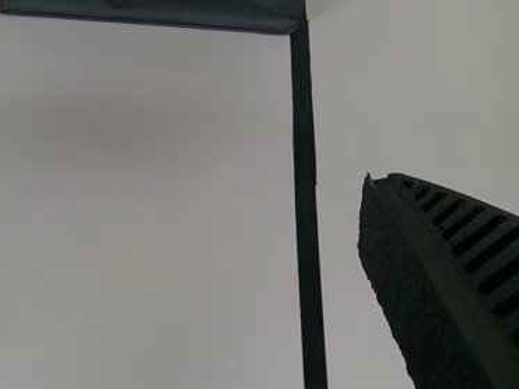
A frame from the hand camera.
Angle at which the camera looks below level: 67 deg
